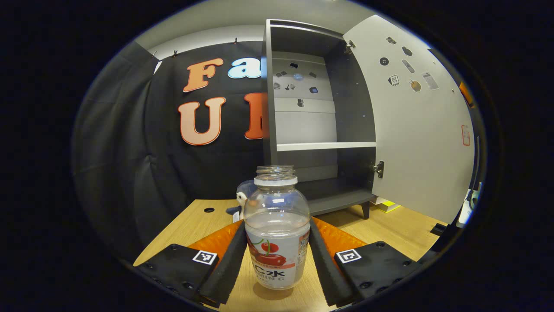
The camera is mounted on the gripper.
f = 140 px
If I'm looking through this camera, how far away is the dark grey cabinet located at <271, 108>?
~12.4 inches.
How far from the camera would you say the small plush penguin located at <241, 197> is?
~16.3 inches.
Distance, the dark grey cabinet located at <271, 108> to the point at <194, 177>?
~28.8 inches.
